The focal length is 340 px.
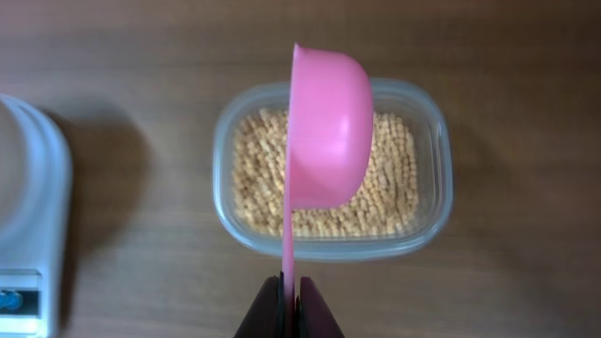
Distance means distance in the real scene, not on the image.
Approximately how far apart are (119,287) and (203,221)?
0.095 metres

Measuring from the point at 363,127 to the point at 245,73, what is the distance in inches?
9.54

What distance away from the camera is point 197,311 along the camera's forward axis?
0.290 meters

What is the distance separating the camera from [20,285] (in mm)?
284

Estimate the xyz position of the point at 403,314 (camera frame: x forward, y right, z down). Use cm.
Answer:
(27.8, 8.4, 11.8)

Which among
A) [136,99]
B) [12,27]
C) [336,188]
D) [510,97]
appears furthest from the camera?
[12,27]

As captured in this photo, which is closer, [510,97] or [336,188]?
[336,188]

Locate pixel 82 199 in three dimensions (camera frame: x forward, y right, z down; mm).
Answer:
(315, -208, 29)

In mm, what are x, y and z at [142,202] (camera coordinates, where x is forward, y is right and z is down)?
(310, -147, 31)

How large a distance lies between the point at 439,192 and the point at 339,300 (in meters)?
0.126

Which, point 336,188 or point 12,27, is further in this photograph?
point 12,27

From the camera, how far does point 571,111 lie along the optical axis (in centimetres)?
29.8

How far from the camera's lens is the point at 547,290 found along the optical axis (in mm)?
274

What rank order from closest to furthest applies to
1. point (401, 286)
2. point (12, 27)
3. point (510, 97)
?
point (401, 286)
point (510, 97)
point (12, 27)

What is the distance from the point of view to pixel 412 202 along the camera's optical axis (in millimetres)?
257

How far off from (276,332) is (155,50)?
13.51 inches

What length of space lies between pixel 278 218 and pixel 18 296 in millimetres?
246

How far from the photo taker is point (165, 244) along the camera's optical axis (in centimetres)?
30.2

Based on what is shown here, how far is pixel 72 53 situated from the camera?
0.345 metres

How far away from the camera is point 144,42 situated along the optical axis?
0.341 metres

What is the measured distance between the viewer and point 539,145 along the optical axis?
295 mm

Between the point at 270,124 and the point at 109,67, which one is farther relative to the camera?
the point at 109,67

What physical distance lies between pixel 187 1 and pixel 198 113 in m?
0.124
